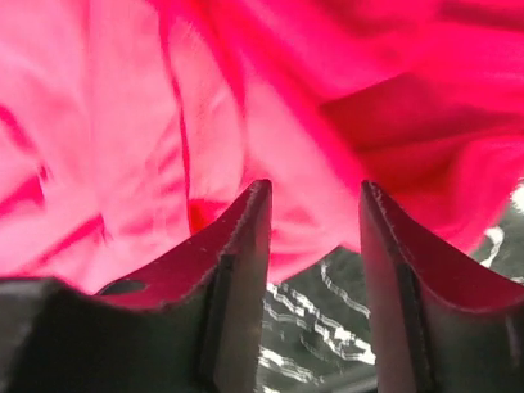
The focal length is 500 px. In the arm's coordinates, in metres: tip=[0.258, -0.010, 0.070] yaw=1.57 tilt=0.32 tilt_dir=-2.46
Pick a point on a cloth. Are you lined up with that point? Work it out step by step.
Cloth: pixel (167, 10)
Spot straight below the gripper: (343, 98)
Gap right in the image ~ -0.059 m
Gap up in the image ~ 0.035 m
Image right, in the arm's axes = (cos(yaw), sin(yaw)) = (cos(1.57), sin(1.57)) = (0.001, 1.000)
Image up, in the arm's axes = (-sin(yaw), cos(yaw)) = (-1.000, 0.001)
Move = gap right * image right + gap up * image up = -0.059 * (0.001, 1.000) + 0.035 * (-1.000, 0.001) = (-0.035, -0.059) m
Target = tip + move = (0.258, -0.010) + (-0.035, -0.059) = (0.223, -0.069) m
Distance to move = sqrt((-0.035)**2 + (-0.059)**2) = 0.069 m
Lined up (within 0.02 m)? 0.069 >= 0.02, so no
